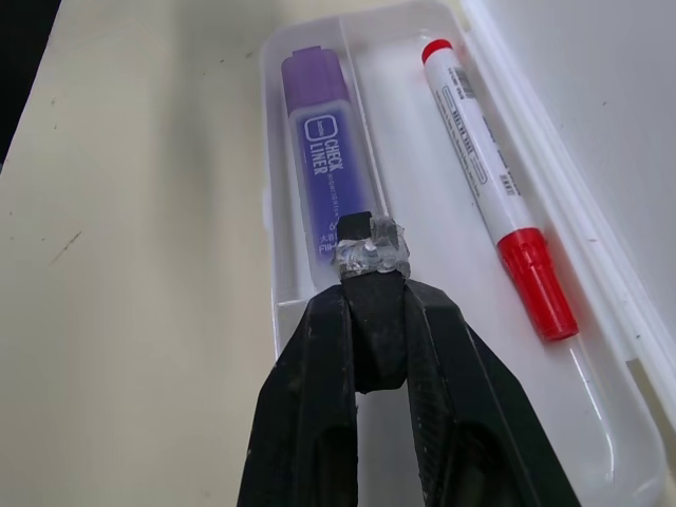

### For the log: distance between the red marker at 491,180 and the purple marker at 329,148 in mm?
58

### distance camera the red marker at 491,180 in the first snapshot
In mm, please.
146

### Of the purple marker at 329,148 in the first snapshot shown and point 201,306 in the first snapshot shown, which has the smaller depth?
purple marker at 329,148 in the first snapshot shown

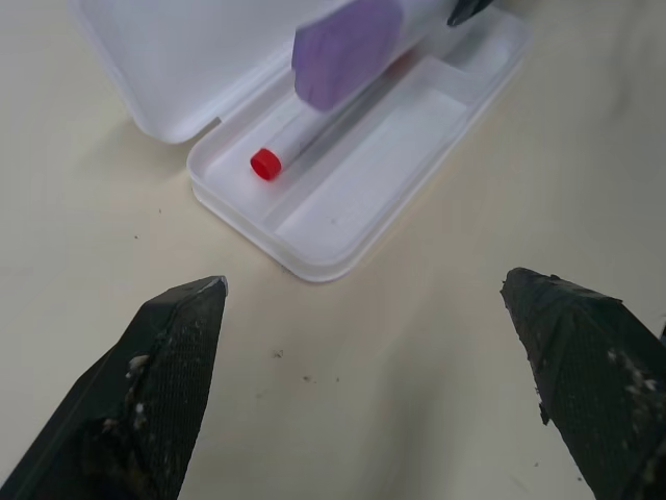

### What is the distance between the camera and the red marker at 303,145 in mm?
234

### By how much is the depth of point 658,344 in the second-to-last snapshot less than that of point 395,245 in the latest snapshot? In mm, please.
92

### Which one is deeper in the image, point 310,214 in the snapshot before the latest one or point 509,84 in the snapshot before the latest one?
point 509,84 in the snapshot before the latest one

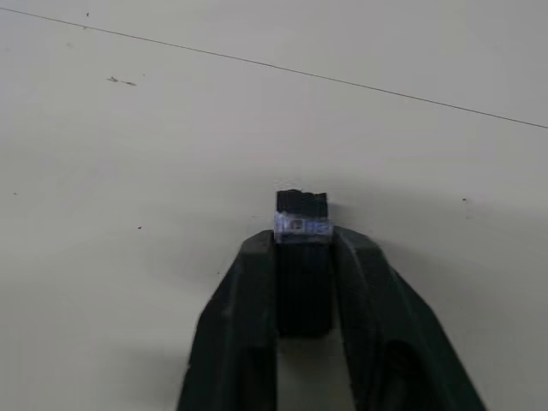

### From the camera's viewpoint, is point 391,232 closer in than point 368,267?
no

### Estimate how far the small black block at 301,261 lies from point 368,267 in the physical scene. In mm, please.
21

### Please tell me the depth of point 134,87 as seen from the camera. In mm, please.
134

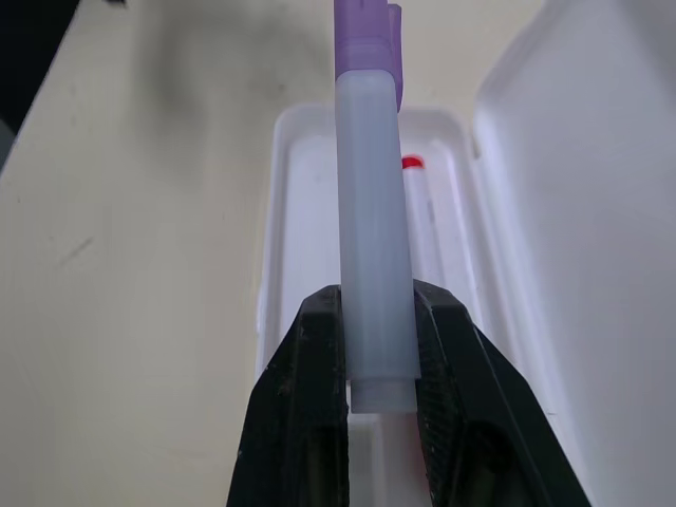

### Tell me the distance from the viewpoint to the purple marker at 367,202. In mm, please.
90

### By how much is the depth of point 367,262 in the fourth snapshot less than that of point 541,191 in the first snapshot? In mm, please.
61

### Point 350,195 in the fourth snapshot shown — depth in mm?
92

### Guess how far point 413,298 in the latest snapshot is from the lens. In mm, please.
86

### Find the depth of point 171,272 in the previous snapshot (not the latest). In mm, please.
98

